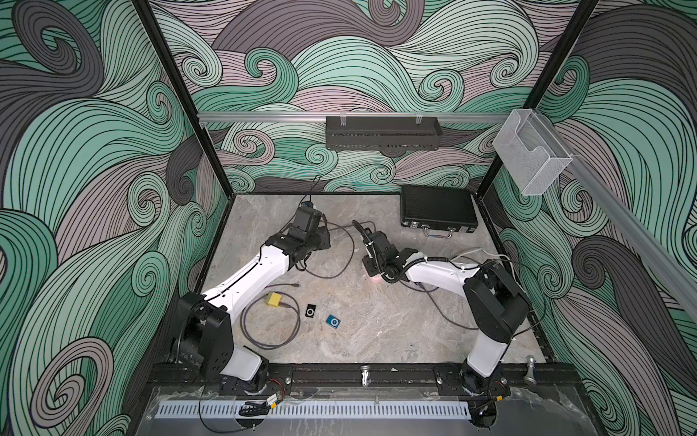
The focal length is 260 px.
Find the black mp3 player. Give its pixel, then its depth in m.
(310, 309), 0.875 m
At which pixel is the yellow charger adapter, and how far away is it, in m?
(274, 298), 0.891 m
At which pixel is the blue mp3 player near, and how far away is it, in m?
(333, 321), 0.852 m
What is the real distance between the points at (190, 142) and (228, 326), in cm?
79.4
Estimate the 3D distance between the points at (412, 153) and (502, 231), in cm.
50.6
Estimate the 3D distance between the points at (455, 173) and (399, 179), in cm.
25.4
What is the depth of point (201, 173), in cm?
105.1
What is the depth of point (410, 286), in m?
0.932
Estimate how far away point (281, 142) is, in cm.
107.4
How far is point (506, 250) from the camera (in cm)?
108.9
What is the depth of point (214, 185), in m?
1.150
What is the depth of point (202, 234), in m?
1.052
